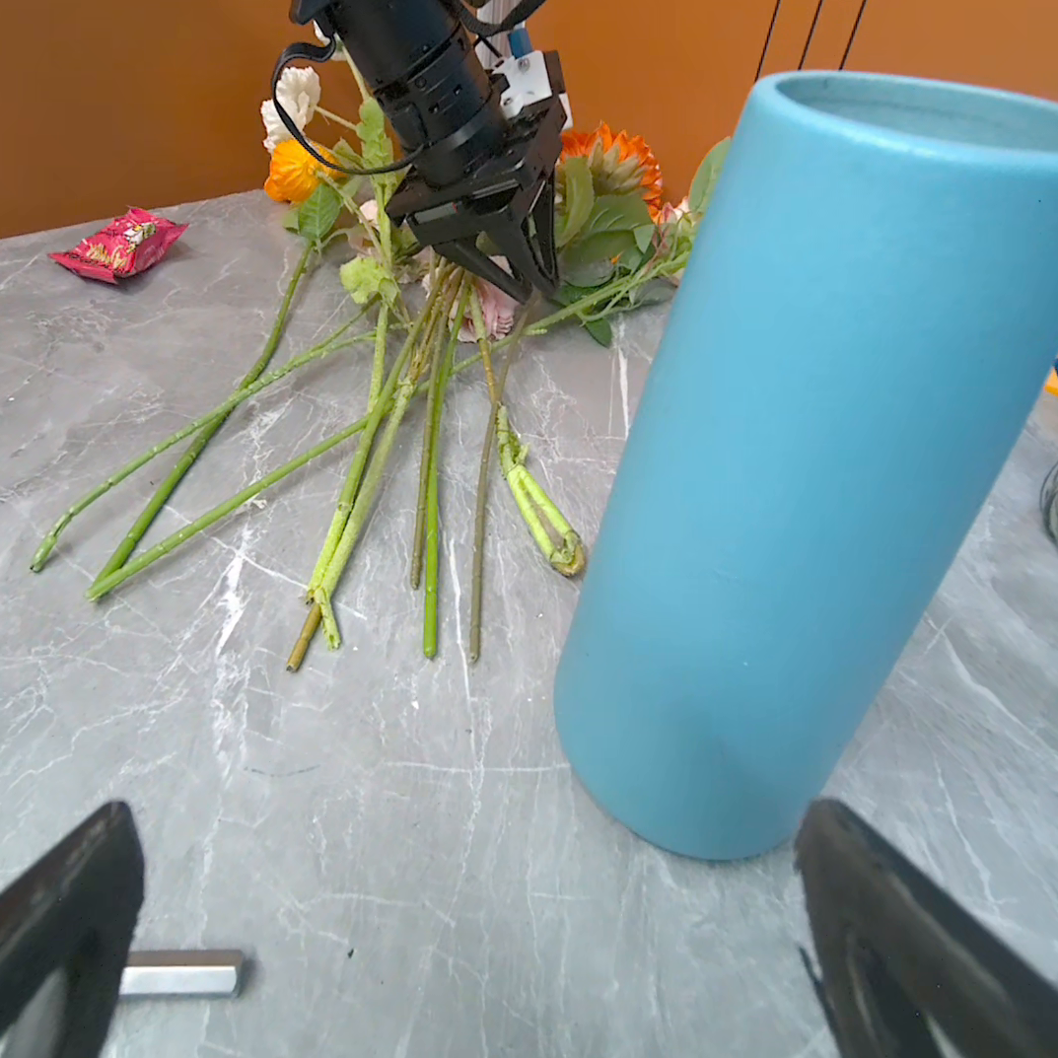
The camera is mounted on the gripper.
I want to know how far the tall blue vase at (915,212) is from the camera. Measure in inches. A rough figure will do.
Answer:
4 inches
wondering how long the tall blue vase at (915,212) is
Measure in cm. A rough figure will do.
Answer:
22 centimetres
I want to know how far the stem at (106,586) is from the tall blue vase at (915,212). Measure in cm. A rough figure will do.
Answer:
32 centimetres
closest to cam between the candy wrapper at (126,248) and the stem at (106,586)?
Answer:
the stem
